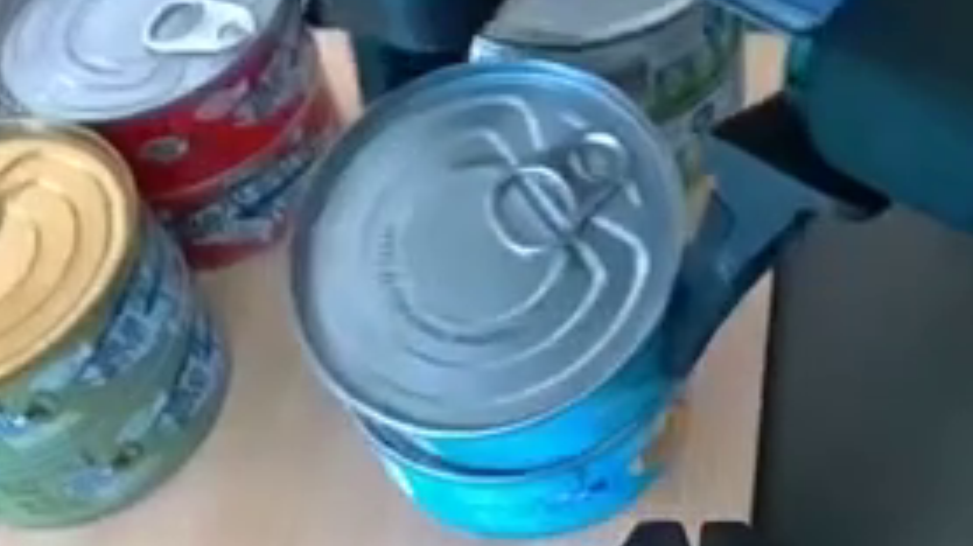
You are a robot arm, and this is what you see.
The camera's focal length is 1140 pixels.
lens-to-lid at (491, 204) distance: 9.6 inches
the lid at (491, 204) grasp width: 3.3 inches
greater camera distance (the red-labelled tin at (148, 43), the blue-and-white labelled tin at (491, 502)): the red-labelled tin
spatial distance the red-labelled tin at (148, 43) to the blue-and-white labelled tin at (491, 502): 6.3 inches
